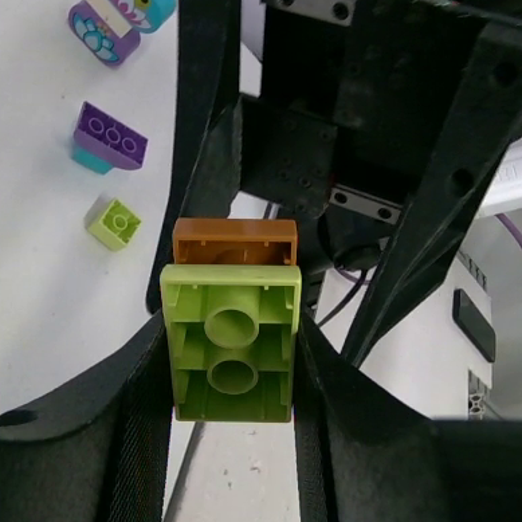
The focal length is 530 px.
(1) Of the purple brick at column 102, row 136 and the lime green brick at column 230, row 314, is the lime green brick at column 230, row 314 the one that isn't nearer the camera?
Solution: no
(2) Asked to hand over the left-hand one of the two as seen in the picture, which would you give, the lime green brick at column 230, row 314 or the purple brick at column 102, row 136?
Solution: the purple brick
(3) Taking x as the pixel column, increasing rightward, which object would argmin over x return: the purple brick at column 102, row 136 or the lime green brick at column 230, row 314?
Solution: the purple brick
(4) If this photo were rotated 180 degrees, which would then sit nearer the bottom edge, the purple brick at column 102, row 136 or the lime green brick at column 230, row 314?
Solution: the purple brick
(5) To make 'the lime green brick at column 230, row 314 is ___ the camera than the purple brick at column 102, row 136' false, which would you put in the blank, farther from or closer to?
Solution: farther from
